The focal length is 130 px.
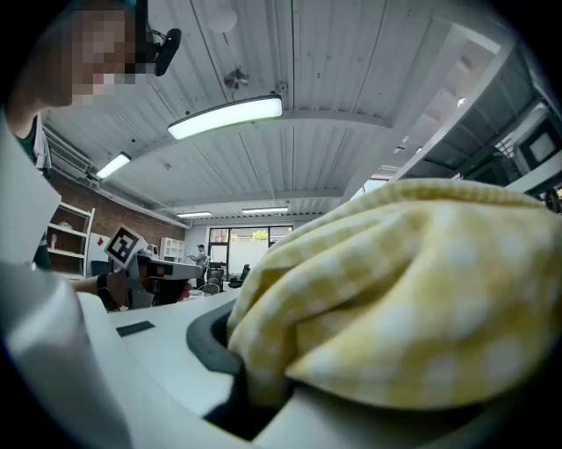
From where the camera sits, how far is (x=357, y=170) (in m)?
2.153

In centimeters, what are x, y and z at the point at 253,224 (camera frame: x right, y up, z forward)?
(-106.1, -9.9, 487.2)

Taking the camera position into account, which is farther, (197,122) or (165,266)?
(197,122)

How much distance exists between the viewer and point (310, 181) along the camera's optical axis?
8.934 feet

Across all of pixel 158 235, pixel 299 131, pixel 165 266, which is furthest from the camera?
pixel 158 235

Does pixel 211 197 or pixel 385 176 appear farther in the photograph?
pixel 385 176

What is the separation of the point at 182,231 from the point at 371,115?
6472 mm

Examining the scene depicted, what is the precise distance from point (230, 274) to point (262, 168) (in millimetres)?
4199

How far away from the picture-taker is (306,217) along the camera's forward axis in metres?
4.788

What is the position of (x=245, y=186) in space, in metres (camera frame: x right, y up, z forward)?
(-0.819, 0.812, 2.874)

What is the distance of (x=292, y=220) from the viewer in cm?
479.5

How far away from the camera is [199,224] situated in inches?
193.13

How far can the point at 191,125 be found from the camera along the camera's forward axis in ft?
3.237

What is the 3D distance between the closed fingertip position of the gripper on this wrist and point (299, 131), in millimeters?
1932

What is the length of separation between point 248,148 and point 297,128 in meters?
0.787

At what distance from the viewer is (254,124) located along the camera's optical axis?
122.0 cm

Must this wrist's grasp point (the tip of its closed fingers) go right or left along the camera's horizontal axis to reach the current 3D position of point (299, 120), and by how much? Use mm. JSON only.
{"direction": "right", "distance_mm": 189}

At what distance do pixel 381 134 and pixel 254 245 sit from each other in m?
4.712

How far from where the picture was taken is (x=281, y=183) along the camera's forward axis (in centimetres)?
281.6

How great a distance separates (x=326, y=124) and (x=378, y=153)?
3.140ft

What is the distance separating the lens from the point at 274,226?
4.918 meters

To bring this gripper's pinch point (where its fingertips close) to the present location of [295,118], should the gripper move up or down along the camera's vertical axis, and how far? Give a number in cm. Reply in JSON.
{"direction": "up", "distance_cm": 114.0}

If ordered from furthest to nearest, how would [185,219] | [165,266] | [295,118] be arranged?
[185,219] → [295,118] → [165,266]

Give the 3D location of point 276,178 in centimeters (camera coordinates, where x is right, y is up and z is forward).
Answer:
(-11.4, 89.6, 262.2)

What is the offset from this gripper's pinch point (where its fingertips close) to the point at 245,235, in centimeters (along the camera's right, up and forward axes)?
(-137.9, -45.0, 483.0)

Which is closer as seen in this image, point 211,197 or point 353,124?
point 353,124

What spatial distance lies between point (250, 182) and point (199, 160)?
1.120m
